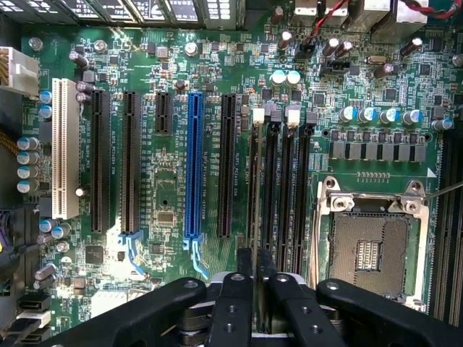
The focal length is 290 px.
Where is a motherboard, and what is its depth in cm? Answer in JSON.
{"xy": [192, 147], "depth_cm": 17.6}
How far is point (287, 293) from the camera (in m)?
0.098
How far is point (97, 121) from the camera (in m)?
0.176
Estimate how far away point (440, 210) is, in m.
0.185
